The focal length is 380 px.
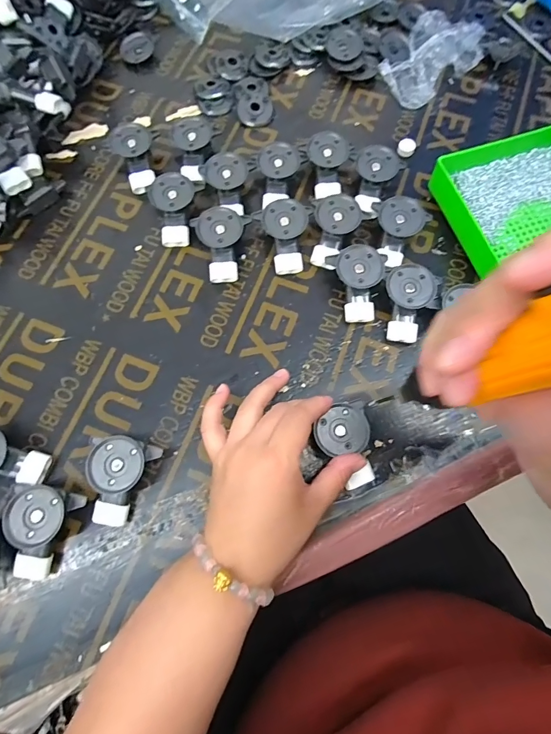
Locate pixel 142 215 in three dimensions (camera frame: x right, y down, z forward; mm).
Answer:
(-138, -158, 394)

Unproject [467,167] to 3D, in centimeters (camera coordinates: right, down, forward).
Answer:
(19.7, -20.4, 38.8)

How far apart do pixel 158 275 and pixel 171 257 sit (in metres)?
0.022

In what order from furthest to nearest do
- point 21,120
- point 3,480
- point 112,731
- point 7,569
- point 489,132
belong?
point 489,132, point 21,120, point 3,480, point 7,569, point 112,731

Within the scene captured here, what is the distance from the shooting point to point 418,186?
1.326 feet

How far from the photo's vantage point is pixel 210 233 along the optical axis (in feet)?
1.169

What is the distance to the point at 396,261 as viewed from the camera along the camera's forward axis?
1.190ft

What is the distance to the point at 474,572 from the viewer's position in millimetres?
406

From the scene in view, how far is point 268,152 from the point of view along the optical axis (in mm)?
382

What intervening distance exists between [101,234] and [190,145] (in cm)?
13.0

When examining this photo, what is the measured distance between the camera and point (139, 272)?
1.226 ft

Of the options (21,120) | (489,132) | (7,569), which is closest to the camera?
(7,569)

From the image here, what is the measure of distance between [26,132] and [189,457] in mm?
362

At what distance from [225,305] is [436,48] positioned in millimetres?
392

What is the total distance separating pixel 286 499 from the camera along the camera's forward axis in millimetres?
242

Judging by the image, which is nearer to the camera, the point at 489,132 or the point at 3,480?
the point at 3,480

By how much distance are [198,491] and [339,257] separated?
23.8 cm

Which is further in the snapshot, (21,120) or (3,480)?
(21,120)

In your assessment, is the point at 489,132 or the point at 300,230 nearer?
the point at 300,230

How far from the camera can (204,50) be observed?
18.17 inches

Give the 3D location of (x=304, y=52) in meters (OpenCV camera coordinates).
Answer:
(0.034, -0.379, 0.457)

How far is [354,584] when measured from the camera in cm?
41.2

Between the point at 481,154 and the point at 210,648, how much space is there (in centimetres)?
48.5
